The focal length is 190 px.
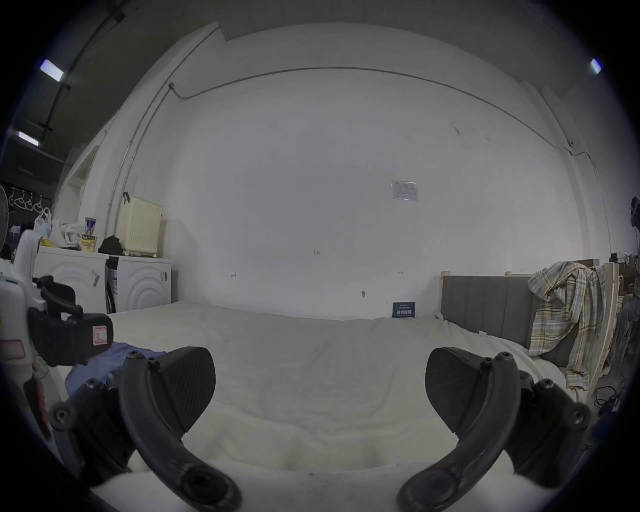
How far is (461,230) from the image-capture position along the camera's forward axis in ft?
4.105

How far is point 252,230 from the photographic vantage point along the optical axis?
139.1 cm

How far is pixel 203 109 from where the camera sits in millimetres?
1610

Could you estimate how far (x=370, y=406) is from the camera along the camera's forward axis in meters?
0.360

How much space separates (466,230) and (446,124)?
43.88 inches

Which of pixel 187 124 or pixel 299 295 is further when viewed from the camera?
pixel 187 124

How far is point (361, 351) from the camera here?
68.7cm

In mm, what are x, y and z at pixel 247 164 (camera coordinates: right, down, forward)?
(-625, -795, 1451)

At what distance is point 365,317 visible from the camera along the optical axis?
1.268 meters

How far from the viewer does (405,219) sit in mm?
1304

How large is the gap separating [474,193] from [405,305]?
3.903ft

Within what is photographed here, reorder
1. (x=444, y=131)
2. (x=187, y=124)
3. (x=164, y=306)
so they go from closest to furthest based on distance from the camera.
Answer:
(x=164, y=306) → (x=444, y=131) → (x=187, y=124)

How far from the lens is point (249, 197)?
55.85 inches

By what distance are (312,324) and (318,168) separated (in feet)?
3.740

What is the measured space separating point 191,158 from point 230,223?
3.271 feet

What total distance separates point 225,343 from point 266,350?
18.1 cm

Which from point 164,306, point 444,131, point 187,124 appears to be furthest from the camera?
point 187,124

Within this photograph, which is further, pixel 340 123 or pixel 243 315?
pixel 340 123

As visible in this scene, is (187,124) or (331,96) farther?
(187,124)

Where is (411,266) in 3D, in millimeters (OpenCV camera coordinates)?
(664, 71, 1272)

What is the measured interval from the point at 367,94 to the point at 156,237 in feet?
8.080

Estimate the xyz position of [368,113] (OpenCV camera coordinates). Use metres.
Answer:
(0.450, -1.317, 1.396)

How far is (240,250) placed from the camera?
138.6cm
